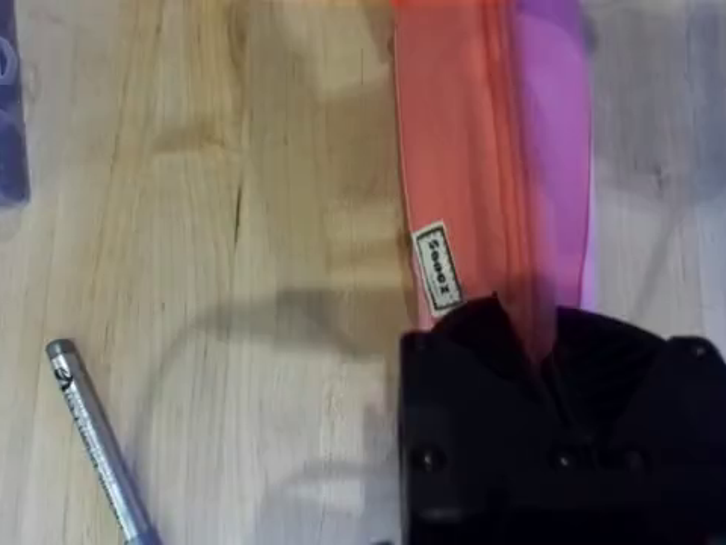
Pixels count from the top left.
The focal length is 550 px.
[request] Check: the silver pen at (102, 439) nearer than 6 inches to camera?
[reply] no
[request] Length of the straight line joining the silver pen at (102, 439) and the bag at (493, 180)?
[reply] 8.3 inches
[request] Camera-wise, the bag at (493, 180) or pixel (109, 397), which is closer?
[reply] the bag at (493, 180)
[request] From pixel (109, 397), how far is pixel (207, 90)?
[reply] 6.4 inches
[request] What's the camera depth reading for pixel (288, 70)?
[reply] 11.6 inches
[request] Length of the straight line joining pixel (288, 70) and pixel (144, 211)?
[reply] 4.1 inches
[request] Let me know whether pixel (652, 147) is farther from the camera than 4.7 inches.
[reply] yes
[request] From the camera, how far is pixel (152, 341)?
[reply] 10.7 inches
